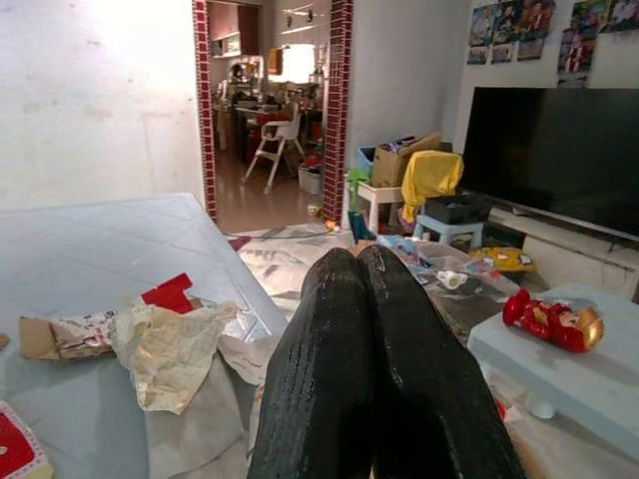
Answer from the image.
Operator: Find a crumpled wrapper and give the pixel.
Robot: column 174, row 349
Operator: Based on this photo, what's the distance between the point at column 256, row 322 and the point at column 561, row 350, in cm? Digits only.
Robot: 73
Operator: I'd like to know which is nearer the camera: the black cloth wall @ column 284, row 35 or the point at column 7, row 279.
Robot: no black cloth wall visible
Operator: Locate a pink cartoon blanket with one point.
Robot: not in frame
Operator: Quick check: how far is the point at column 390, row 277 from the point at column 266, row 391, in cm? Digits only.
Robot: 3
